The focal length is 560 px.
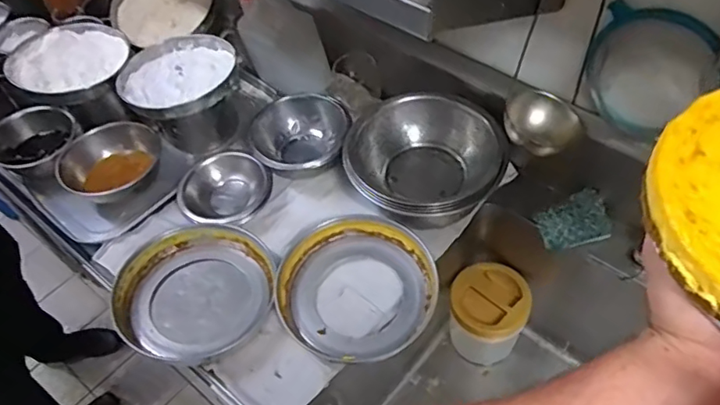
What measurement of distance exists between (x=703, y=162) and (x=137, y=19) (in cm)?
111.2

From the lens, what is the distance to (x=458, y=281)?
102.6cm

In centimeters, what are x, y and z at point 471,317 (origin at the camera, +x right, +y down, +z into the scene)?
(20.0, 20.8, 98.8)

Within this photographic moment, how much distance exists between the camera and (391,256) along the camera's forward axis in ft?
2.87

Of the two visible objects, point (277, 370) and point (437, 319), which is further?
point (437, 319)

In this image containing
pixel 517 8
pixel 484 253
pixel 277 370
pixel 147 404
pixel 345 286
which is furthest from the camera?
pixel 147 404

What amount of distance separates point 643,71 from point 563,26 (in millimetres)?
141

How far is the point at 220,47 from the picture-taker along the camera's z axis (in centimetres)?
106.1

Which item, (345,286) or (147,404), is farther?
(147,404)

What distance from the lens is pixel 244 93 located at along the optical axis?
45.92 inches

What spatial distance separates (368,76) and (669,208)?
792 mm

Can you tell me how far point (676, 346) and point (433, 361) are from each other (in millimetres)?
812

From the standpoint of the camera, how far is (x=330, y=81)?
1122mm

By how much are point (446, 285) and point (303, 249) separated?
0.998ft

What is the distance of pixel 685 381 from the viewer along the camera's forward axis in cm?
31.2

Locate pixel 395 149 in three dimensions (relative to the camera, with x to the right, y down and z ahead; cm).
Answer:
(6.0, -8.6, 94.7)

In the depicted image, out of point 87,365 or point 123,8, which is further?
point 87,365

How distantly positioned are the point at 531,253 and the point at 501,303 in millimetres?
131

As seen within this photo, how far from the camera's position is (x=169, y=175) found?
3.477 ft

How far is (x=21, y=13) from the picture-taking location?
1.28 meters

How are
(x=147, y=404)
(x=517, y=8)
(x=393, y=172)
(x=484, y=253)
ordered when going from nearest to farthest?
(x=517, y=8) < (x=393, y=172) < (x=484, y=253) < (x=147, y=404)

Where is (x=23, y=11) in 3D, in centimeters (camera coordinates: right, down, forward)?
(-72.8, -40.9, 127.4)

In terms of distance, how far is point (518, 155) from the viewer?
3.194ft
